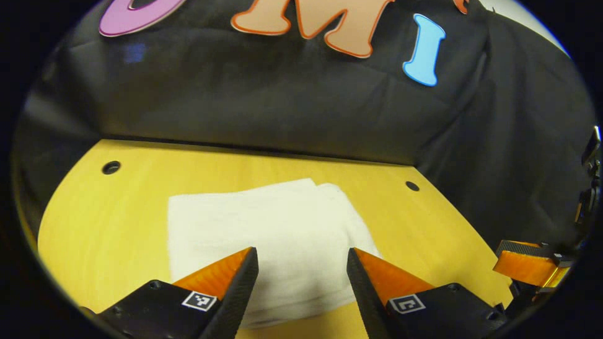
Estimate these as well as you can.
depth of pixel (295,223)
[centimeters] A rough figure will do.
It's about 30cm away.
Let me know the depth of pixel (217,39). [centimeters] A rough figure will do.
Around 26cm.
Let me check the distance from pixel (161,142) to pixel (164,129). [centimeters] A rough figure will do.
roughly 9cm
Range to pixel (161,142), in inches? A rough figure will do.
Its depth is about 16in.
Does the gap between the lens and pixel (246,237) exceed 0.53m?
No
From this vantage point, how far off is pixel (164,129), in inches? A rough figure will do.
Roughly 14in.
